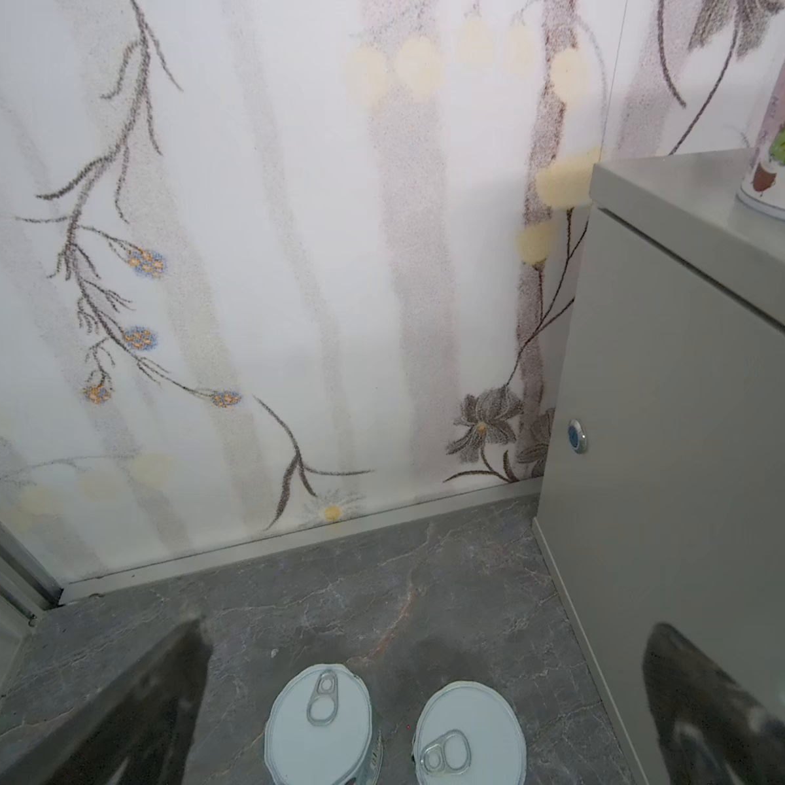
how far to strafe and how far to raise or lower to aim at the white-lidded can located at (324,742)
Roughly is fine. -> Correction is 0.07 m left and 0.25 m down.
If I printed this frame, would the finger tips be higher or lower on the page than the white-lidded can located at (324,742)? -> The finger tips are higher in the frame.
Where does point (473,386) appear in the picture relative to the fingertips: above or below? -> Point (473,386) appears above the fingertips in the picture.
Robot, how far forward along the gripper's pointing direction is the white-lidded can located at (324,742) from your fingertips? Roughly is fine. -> Around 0.10 m forward.
